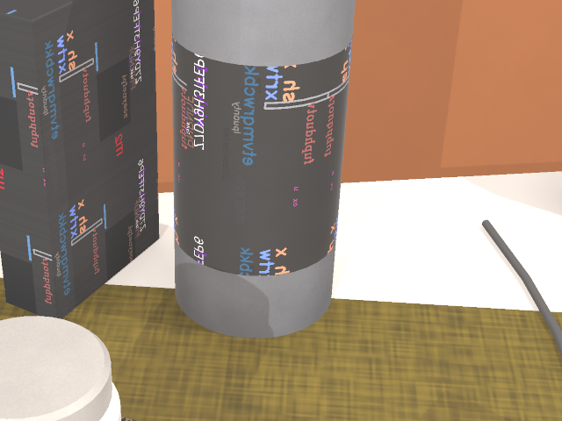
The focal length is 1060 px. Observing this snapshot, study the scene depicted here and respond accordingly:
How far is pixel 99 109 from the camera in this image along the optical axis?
54.3cm

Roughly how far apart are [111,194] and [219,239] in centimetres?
7.9

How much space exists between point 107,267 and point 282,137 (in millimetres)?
151

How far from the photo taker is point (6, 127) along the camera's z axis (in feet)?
1.688

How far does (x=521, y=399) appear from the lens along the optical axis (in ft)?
1.732

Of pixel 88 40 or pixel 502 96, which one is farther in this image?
pixel 502 96

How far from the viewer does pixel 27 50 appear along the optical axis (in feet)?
1.591

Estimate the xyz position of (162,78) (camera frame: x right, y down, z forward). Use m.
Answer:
(-0.104, -0.116, 0.931)

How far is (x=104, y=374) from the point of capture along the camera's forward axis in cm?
34.3

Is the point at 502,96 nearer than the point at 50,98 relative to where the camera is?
No

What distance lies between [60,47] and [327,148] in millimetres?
137

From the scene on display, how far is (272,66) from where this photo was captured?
481 millimetres

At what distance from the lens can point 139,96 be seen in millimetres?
574

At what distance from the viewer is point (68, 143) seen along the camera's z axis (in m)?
0.527

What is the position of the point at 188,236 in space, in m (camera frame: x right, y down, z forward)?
(-0.048, 0.013, 0.547)

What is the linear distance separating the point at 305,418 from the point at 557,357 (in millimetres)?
143
